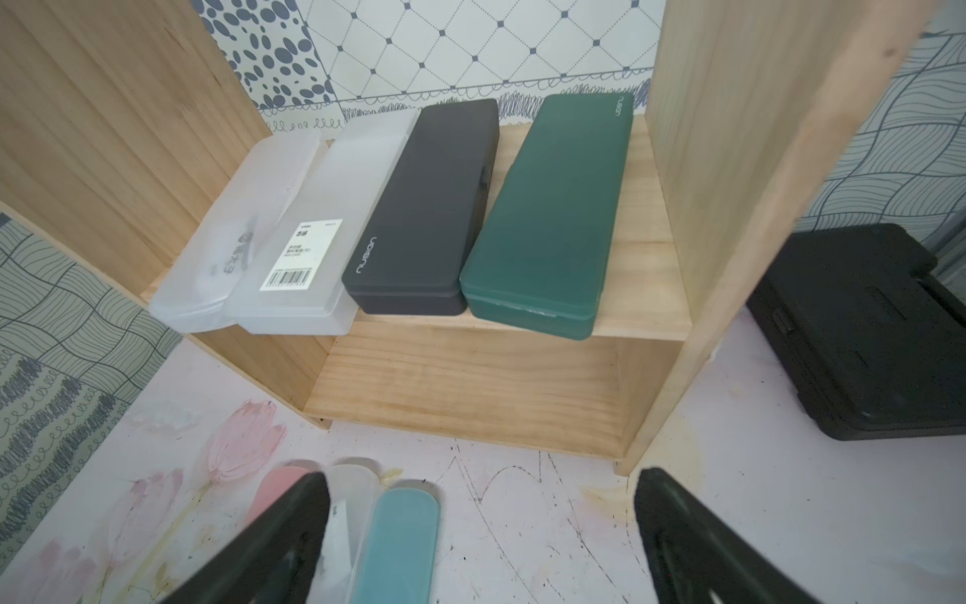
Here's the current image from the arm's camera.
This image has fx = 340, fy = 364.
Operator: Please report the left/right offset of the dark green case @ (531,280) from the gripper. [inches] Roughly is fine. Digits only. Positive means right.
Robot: +1
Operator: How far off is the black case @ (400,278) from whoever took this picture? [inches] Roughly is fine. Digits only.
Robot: 7
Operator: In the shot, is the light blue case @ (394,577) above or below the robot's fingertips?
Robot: Below
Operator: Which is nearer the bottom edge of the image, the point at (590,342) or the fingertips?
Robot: The fingertips
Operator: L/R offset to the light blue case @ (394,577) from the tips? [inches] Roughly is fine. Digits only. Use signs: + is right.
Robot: -3
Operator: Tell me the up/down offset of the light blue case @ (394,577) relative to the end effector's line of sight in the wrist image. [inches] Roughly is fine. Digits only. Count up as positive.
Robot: -12
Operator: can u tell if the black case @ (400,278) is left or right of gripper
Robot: left
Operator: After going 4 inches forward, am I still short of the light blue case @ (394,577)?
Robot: Yes
